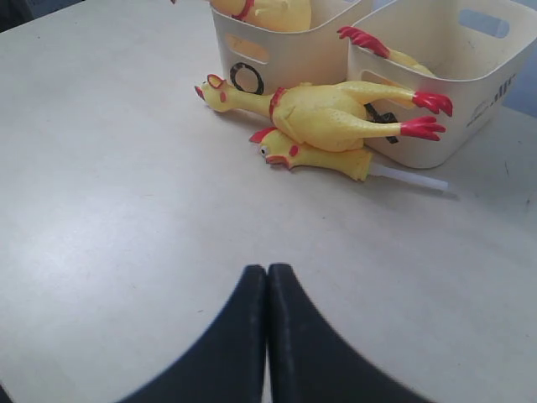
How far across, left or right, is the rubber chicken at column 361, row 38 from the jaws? right by 11.1 centimetres
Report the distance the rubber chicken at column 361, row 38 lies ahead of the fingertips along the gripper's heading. 39.3 centimetres
